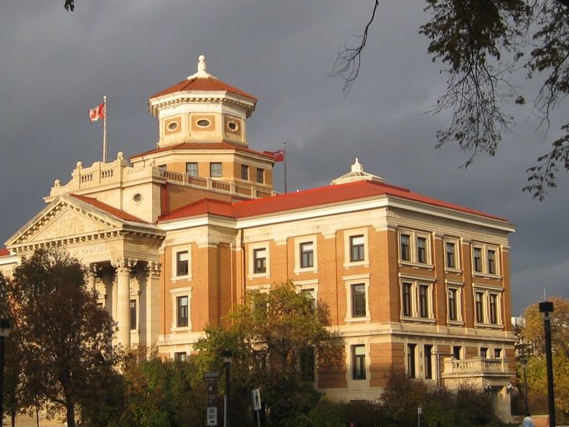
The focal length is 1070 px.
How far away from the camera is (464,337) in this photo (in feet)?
253

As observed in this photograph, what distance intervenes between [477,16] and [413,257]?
5755 centimetres

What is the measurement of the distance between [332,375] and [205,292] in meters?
11.2

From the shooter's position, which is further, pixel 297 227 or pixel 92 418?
pixel 297 227

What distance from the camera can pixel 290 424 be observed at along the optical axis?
205 feet

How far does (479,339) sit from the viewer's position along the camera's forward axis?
258 feet

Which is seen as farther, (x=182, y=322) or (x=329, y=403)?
(x=182, y=322)

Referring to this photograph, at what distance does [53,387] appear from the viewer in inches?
2003

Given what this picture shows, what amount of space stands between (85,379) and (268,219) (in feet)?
93.7

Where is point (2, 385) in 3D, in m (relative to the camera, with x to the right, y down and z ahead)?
(-8.51, 5.20, 31.80)

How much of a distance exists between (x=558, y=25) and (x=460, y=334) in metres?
61.5

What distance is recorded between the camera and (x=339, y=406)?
6465 cm

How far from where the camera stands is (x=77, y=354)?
167ft

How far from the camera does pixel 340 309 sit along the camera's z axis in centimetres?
7264

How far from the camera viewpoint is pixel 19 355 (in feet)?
163

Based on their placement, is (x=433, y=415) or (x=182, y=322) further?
(x=182, y=322)

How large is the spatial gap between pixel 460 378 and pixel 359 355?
6983 millimetres

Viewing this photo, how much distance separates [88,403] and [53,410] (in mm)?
5191

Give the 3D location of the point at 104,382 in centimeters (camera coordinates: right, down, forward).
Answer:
(-879, 823, 5180)

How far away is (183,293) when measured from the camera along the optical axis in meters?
77.5

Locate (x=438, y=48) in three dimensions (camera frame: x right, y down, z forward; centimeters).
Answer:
(234, -252, 1662)
